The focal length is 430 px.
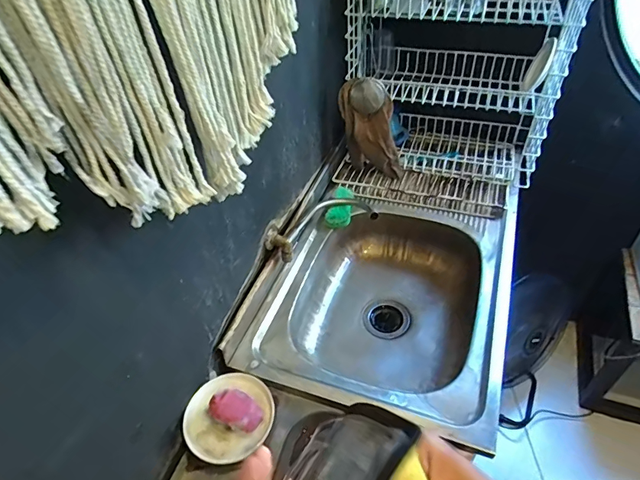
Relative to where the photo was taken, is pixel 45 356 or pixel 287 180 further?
pixel 287 180

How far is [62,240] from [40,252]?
0.03 m

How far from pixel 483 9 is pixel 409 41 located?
262 mm

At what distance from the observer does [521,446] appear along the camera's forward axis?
1.41m

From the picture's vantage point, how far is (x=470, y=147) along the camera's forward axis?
126.9 cm

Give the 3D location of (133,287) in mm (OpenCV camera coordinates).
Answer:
(-240, 61, 554)

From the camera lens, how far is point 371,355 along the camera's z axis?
97.5 cm

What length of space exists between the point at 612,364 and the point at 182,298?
133.8 centimetres

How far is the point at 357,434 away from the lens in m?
0.24

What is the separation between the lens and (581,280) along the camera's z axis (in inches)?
60.22

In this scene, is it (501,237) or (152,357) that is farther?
(501,237)

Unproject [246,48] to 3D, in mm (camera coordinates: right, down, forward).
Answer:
(-97, -254, 572)

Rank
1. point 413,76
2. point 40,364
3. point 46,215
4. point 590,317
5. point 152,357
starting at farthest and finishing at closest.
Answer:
1. point 590,317
2. point 413,76
3. point 152,357
4. point 40,364
5. point 46,215

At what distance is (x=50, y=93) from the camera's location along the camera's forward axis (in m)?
0.35

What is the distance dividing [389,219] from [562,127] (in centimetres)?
44.2

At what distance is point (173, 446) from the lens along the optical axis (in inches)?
28.23

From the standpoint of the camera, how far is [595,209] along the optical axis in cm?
132.7

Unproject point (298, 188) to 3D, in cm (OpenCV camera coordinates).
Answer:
(-5.1, -12.3, 103.0)

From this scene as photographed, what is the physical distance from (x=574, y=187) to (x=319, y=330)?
0.81 meters

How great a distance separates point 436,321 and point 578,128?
581 millimetres

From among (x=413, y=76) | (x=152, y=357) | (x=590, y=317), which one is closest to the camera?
(x=152, y=357)

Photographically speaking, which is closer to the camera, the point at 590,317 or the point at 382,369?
the point at 382,369

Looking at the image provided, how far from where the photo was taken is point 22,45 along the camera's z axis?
317mm
